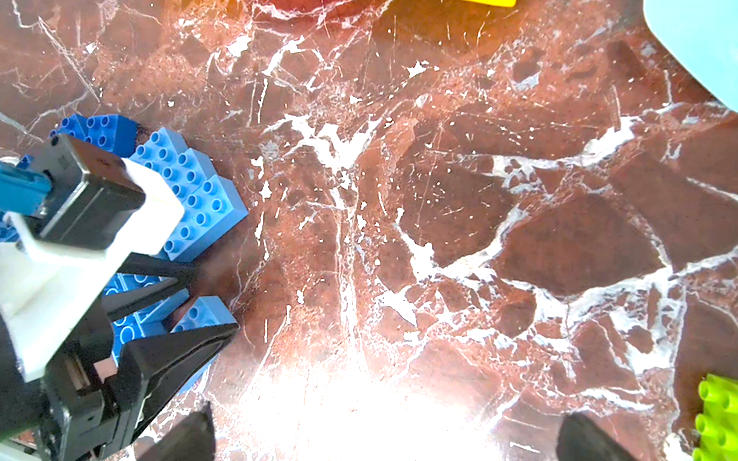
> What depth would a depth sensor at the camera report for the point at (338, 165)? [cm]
Measured from the camera, the point at (338, 165) is 26.5 cm away.
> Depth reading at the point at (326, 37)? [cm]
The camera's distance to the point at (326, 37) comes out to 28.1 cm.
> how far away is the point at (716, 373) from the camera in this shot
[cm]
The point at (716, 373) sits 18.6 cm from the camera.
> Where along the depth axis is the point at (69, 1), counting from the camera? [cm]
Measured from the camera, the point at (69, 1) is 37.6 cm away.
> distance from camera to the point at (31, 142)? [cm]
Relative to the camera, the point at (31, 142) sits at a depth of 36.8 cm.
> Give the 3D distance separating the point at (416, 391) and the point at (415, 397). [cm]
Measured in 3D, the distance from the point at (416, 391) to the point at (415, 397) is 0.4 cm.
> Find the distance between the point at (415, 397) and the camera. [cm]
The point at (415, 397) appears at a camera distance of 23.0 cm.
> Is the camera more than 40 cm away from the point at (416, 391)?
no
